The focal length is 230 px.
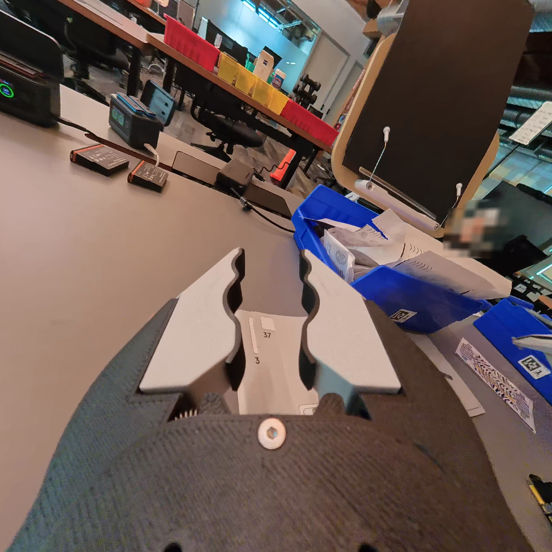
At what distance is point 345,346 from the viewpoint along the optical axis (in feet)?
0.24

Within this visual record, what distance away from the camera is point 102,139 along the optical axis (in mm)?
357

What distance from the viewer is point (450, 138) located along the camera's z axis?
430 mm

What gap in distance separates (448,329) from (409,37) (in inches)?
20.79

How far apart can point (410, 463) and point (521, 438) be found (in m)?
0.48

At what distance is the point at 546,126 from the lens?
6.563ft

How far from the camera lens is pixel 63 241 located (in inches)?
7.96

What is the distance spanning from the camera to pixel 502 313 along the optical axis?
0.55m

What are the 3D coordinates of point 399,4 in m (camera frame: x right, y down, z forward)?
(2.125, -4.674, 3.986)

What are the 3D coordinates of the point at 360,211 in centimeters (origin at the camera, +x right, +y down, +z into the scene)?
(16.5, -12.5, 45.0)

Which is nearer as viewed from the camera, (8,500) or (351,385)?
(351,385)

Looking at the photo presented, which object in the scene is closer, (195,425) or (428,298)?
(195,425)

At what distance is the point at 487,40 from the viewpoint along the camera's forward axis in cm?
41.3

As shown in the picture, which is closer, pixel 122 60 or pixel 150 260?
pixel 150 260

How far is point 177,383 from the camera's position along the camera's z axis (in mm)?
64

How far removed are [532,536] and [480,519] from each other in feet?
1.14

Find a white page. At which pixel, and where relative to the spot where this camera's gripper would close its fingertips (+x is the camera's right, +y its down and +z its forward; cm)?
(268, 358), offset (-0.7, 9.2, 6.5)

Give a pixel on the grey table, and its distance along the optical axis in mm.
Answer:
[89,268], 197 mm

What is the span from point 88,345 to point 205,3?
667.2 centimetres
